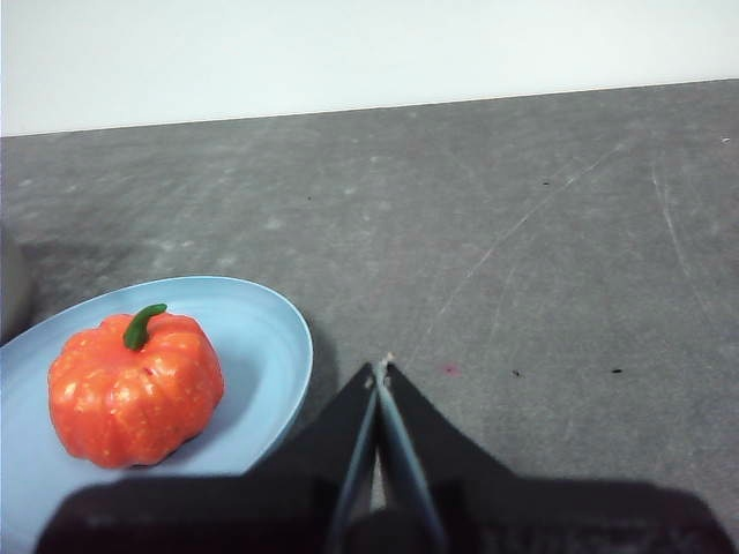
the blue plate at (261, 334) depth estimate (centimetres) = 33
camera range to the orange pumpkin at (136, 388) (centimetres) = 23
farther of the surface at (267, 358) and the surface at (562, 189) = surface at (562, 189)
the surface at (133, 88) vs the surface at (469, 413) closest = surface at (469, 413)
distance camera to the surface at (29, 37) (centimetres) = 73
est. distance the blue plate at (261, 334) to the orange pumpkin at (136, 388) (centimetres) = 11
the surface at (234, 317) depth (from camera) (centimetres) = 35
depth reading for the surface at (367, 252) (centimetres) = 42
